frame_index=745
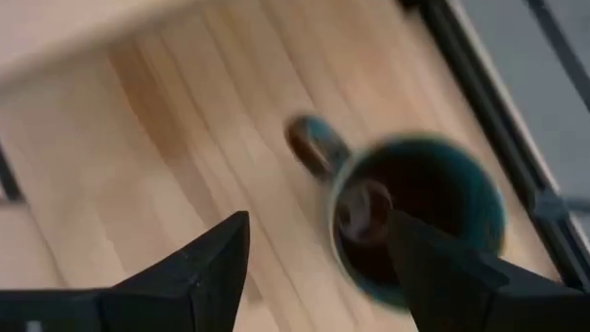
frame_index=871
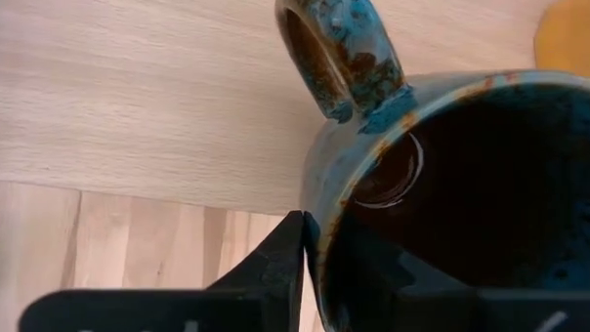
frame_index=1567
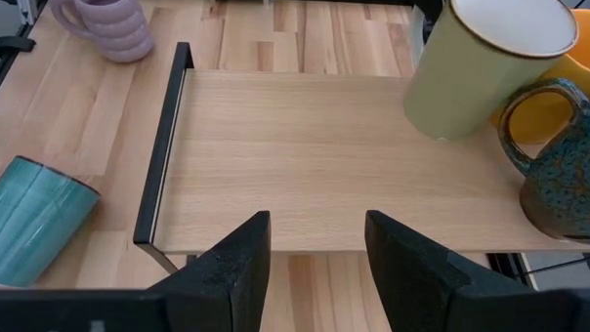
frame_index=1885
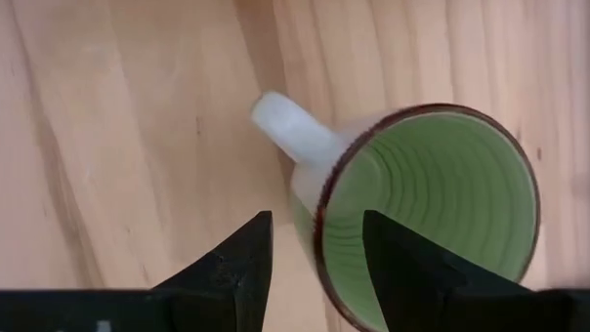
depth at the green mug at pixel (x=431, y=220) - 16cm
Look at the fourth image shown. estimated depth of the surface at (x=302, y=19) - 20cm
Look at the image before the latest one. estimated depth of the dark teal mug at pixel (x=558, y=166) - 24cm
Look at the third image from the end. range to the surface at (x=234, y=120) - 18cm
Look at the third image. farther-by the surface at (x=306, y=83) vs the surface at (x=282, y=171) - 6cm
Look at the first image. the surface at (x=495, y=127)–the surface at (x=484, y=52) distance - 7cm
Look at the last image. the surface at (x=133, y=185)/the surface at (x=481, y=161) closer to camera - the surface at (x=481, y=161)
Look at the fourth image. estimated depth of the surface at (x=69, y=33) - 17cm
